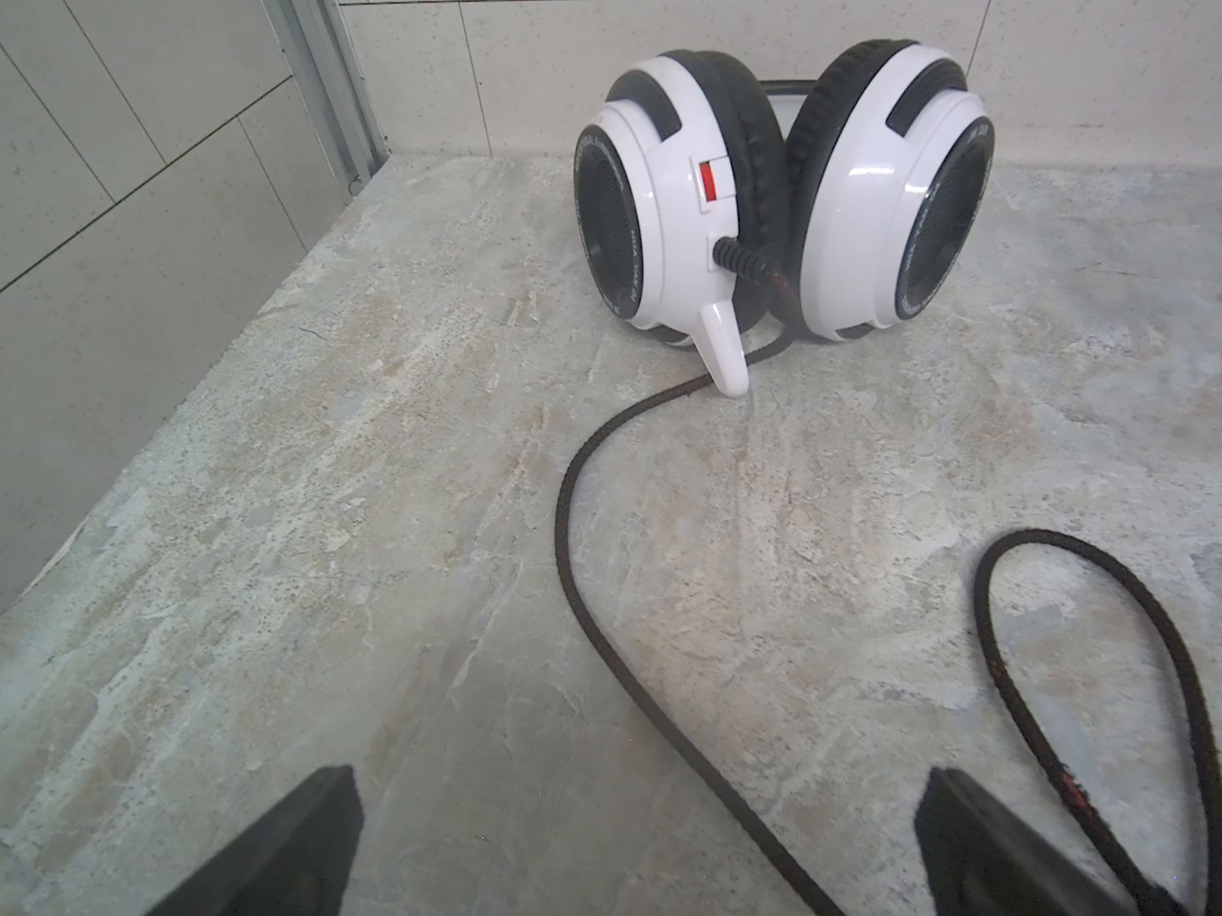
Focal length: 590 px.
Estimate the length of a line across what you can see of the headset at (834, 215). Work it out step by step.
Actual size ≈ 15.2 cm
Edge pixels: (579, 230), (977, 208)
Apparent size = √((977 − 579)² + (230 − 208)²) = 399 px
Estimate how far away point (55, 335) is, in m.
0.269
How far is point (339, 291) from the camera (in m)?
0.308
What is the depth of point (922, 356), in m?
0.253
